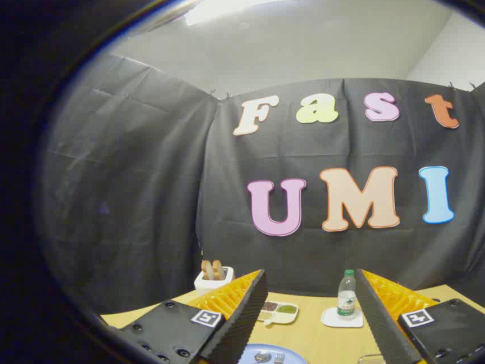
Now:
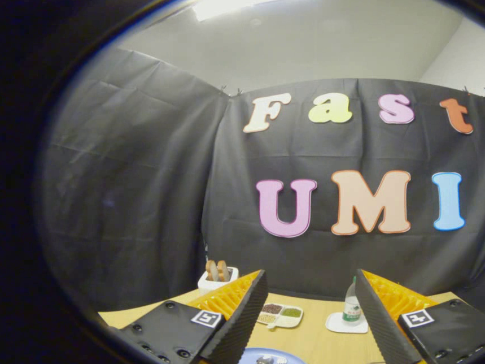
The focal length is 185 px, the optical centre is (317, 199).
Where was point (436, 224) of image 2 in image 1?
[425, 217]
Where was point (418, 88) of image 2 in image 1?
[404, 86]
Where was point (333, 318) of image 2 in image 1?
[328, 313]
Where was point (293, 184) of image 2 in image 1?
[283, 184]
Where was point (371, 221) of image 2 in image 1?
[360, 217]
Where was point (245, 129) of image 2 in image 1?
[235, 131]
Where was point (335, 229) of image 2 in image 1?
[325, 226]
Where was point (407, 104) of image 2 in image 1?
[392, 101]
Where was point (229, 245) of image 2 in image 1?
[223, 245]
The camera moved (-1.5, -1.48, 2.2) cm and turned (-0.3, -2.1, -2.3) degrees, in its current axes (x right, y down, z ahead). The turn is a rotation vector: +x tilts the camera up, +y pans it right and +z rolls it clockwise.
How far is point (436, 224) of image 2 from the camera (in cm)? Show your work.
Match in image 1: (425, 217)
Lens distortion: too large to triangulate
Depth by eye ≈ 68.8 cm
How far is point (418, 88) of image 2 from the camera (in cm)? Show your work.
Match in image 1: (404, 86)
Lens distortion: too large to triangulate
Depth by eye ≈ 79.6 cm
